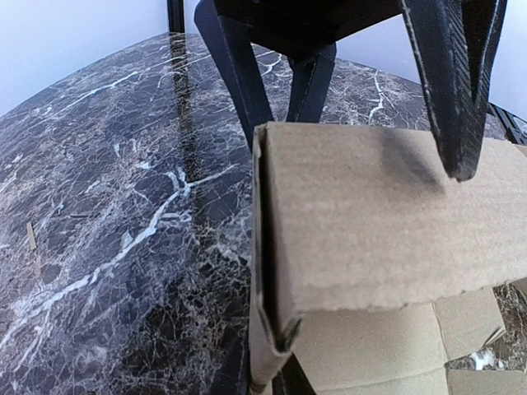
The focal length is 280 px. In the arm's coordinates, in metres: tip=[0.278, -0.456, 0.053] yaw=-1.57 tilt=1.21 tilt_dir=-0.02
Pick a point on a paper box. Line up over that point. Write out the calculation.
Paper box: pixel (370, 223)
Spot straight below the gripper: (263, 348)
Error right in the picture ~ 0.016 m
Error up in the picture ~ 0.005 m
Picture right, in the arm's axes = (cos(yaw), sin(yaw)) = (cos(-1.57), sin(-1.57)) = (0.001, -1.000)
Picture up, in the arm's axes = (-sin(yaw), cos(yaw)) = (1.000, 0.001)
Move = error right * picture right + error up * picture up = 0.016 * (0.001, -1.000) + 0.005 * (1.000, 0.001) = (0.005, -0.016) m
New position = tip + move = (0.278, -0.456) + (0.005, -0.016) = (0.283, -0.472) m
Distance to move = sqrt(0.005**2 + (-0.016)**2) = 0.017 m
Lined up before moving (within 0.02 m)? 0.017 < 0.02, so yes
